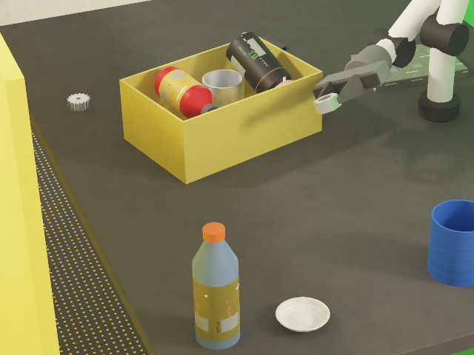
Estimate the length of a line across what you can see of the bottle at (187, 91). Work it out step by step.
Real size ~ 6.1 cm
Opposite edges: (175, 108), (196, 80)
Size in pixels = sqrt((196 - 175)**2 + (108 - 80)**2) = 35 px
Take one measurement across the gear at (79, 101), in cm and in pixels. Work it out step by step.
Real size ~ 4.3 cm
Opposite edges: (67, 104), (90, 100)
Size in pixels = sqrt((90 - 67)**2 + (104 - 100)**2) = 23 px
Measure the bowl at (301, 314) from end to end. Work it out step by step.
Real size ~ 7.7 cm
Opposite edges: (275, 314), (329, 314)
Size in pixels = 329 - 275 = 54 px
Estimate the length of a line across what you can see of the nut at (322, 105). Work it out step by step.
Real size ~ 3.9 cm
Opposite edges: (314, 108), (337, 100)
Size in pixels = sqrt((337 - 314)**2 + (108 - 100)**2) = 24 px
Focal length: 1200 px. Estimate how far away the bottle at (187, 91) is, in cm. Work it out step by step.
Depth = focal length * real size / size in pixels = 1200 * 6.1 / 35 = 209.1 cm
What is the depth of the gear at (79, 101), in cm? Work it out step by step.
Depth = focal length * real size / size in pixels = 1200 * 4.3 / 23 = 224.3 cm
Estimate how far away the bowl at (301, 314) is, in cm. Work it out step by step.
Depth = focal length * real size / size in pixels = 1200 * 7.7 / 54 = 171.1 cm
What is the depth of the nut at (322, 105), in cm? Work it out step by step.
Depth = focal length * real size / size in pixels = 1200 * 3.9 / 24 = 195.0 cm
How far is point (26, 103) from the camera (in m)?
1.238
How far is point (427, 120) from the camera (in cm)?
220.6
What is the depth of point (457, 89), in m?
2.311
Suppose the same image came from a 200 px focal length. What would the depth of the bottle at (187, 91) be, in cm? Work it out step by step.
Depth = focal length * real size / size in pixels = 200 * 6.1 / 35 = 34.9 cm
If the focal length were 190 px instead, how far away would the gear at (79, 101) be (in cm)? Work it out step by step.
Depth = focal length * real size / size in pixels = 190 * 4.3 / 23 = 35.5 cm
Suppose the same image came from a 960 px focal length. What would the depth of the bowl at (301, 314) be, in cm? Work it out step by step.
Depth = focal length * real size / size in pixels = 960 * 7.7 / 54 = 136.9 cm
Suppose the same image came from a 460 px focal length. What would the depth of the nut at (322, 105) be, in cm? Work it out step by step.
Depth = focal length * real size / size in pixels = 460 * 3.9 / 24 = 74.8 cm
